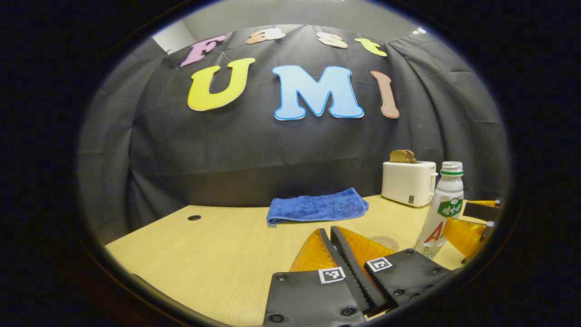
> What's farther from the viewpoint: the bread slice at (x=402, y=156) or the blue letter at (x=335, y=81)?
the blue letter
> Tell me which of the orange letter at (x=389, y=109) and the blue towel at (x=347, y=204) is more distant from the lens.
the orange letter
